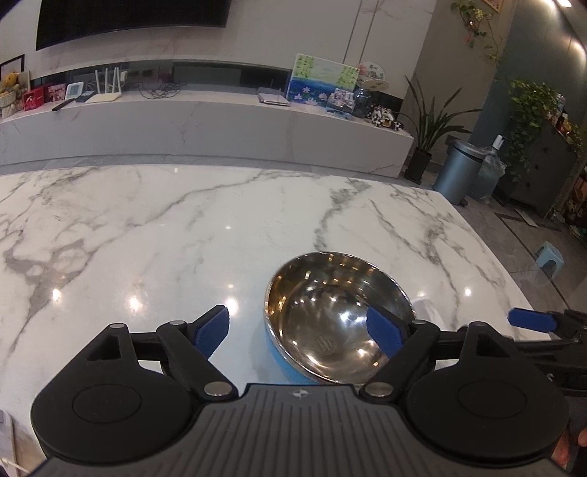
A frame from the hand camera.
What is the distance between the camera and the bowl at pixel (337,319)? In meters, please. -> 0.232 meters.
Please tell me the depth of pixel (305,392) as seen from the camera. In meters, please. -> 0.060 meters.
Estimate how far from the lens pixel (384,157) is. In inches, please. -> 60.0 inches.
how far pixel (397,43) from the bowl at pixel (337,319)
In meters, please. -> 1.748 meters.
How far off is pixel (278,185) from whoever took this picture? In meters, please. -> 0.460 meters.
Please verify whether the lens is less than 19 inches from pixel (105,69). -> Nope.
